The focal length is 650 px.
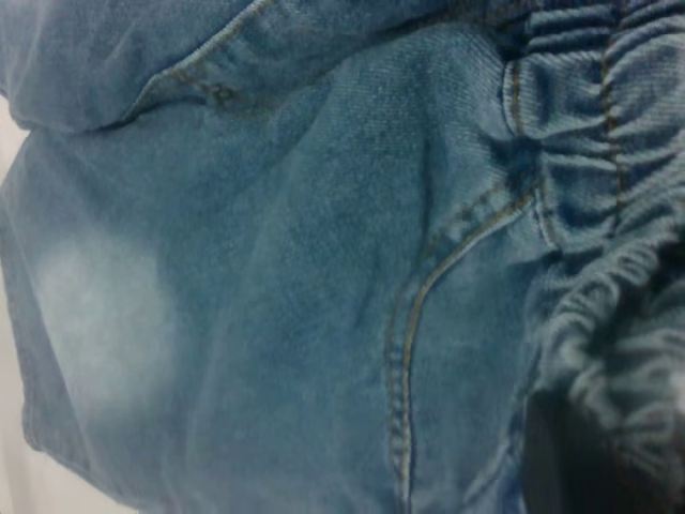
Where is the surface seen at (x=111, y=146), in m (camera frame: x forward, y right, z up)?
(0.334, -0.115, 0.059)

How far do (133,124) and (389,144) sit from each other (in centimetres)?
16.0

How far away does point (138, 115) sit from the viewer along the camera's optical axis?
1.013ft

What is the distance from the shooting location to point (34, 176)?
394 mm

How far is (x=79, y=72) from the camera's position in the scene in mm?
314

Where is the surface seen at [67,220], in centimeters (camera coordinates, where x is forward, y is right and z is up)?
(37.8, -15.5, 2.5)

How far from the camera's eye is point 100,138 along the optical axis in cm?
33.9

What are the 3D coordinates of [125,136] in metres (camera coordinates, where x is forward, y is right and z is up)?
(0.322, -0.104, 0.062)

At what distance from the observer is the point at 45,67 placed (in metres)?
0.334

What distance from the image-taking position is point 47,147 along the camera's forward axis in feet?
1.245

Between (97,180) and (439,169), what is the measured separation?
0.728ft

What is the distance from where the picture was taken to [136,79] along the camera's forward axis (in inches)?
11.36

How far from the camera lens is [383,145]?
20.8 cm

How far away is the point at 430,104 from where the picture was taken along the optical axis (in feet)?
0.640
